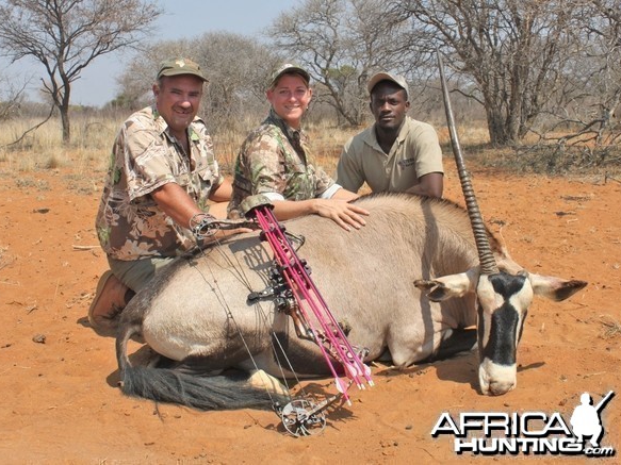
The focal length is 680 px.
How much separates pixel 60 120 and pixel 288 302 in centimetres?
2159

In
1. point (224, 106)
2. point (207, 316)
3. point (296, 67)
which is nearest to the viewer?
point (207, 316)

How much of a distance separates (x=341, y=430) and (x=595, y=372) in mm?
1574

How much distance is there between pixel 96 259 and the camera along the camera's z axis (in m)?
7.26

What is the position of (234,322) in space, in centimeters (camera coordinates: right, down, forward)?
(-44, 53, 395)

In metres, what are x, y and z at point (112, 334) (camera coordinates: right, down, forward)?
(-1.56, 0.80, 5.33)

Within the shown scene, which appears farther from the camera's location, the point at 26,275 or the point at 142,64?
the point at 142,64

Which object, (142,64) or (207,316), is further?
(142,64)

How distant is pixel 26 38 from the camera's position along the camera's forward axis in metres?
18.3

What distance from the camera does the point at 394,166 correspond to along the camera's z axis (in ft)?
18.6

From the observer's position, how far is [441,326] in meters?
4.48

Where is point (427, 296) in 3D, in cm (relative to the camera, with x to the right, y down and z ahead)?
(71, 39, 410)

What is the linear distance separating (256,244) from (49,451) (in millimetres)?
1755

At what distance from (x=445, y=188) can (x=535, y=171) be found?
6.62 ft

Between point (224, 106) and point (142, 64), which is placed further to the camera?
point (142, 64)

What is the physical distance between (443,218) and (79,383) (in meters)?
2.62

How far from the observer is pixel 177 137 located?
4.92 metres

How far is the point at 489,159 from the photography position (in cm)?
1358

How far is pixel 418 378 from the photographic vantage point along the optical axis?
413 centimetres

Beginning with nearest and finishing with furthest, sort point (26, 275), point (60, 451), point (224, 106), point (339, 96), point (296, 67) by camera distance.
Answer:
1. point (60, 451)
2. point (296, 67)
3. point (26, 275)
4. point (224, 106)
5. point (339, 96)

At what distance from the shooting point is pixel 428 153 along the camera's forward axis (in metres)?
5.38

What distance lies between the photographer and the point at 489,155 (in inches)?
555

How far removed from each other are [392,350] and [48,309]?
3.21 meters
